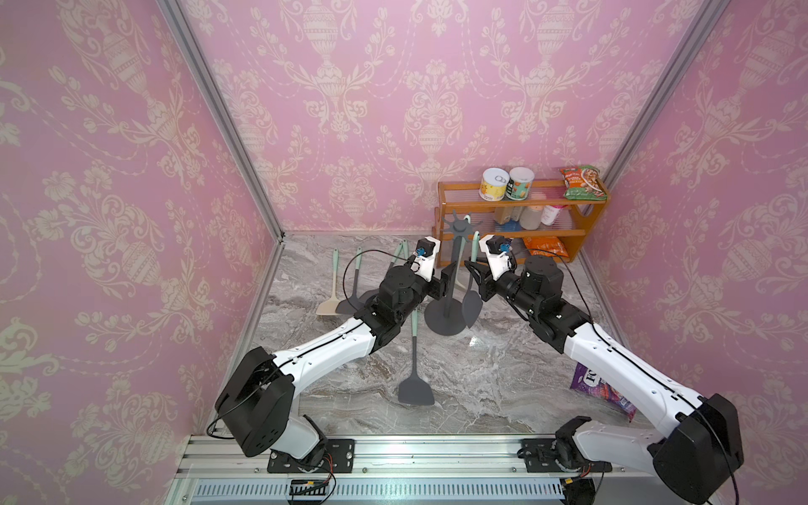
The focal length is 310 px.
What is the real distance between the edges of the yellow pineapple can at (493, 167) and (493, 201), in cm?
9.8
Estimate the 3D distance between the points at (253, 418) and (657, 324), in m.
1.000
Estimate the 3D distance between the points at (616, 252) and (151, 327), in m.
1.313
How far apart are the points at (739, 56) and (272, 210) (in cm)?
133.6
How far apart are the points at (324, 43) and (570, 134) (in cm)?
73.5
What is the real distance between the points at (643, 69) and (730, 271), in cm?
54.1
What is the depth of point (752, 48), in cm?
63.1
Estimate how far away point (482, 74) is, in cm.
82.0
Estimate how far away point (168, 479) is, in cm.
72.3
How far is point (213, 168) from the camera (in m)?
0.872
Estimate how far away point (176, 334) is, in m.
0.740
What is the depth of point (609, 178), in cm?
103.8
